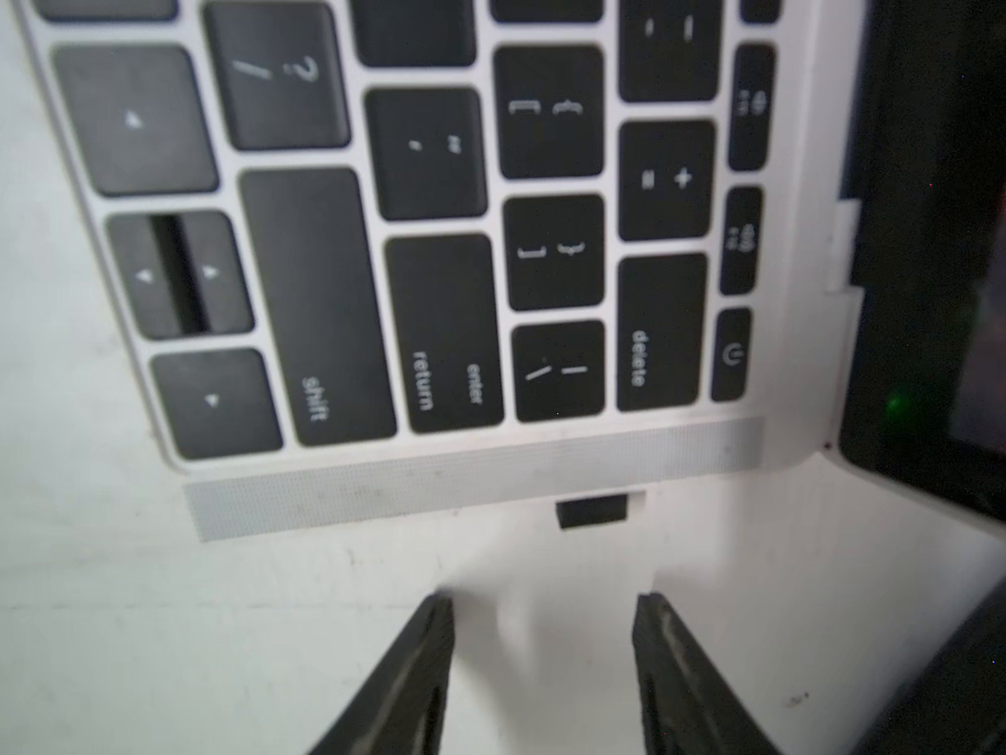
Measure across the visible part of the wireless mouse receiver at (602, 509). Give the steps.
Physical size: about 1.5 cm
Edges: (557, 516), (627, 506)
Apparent size = sqrt((627 - 557)^2 + (516 - 506)^2) = 71 px
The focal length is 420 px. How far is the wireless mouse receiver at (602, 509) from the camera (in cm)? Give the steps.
Distance = focal length * physical size / apparent size = 420 * 1.5 / 71 = 8.9 cm
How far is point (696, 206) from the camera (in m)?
0.072
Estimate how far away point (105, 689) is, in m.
0.088
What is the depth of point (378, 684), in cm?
6.9
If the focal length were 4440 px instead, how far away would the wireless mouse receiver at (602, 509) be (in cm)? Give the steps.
Distance = focal length * physical size / apparent size = 4440 * 1.5 / 71 = 93.8 cm
